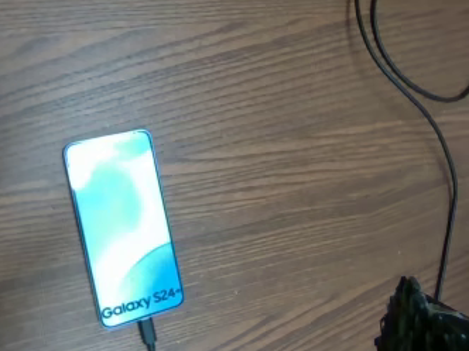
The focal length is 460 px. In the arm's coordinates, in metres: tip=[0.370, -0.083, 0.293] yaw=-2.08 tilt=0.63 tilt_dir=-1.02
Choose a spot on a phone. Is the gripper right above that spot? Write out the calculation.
Phone: pixel (110, 161)
Where the gripper would land: (52, 218)
Offset right in the image ≈ 0.046 m
Offset up in the image ≈ 0.047 m
Image right, in the arm's axes = (cos(yaw), sin(yaw)) = (cos(-2.08), sin(-2.08)) = (-0.487, -0.873)
Image up, in the arm's axes = (-sin(yaw), cos(yaw)) = (0.873, -0.487)
Move = offset right × image right + offset up × image up = 0.046 × (-0.487, -0.873) + 0.047 × (0.873, -0.487) = (0.019, -0.063) m
Goal = tip + move = (0.370, -0.083) + (0.019, -0.063) = (0.389, -0.146) m
Length of the move = √(0.019² + (-0.063)²) = 0.066 m
Lined up (within 0.02 m)? 0.066 ≥ 0.02, so no
